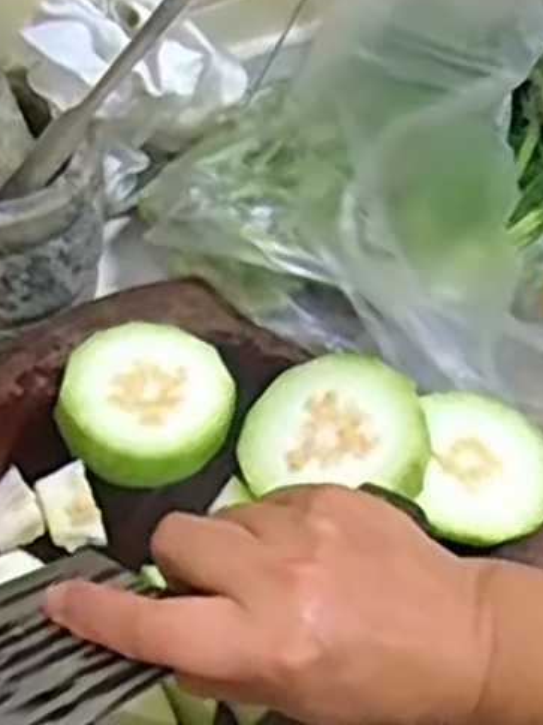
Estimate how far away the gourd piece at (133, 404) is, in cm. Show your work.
Opposite edges: (55, 406), (236, 406)
True span ≈ 10.6 cm
Span in the image = 236 − 55 = 181 px
Focal length ≈ 1130 px
Depth = focal length × true span / span in the image = 1130 × 10.6 / 181 = 66.2 cm
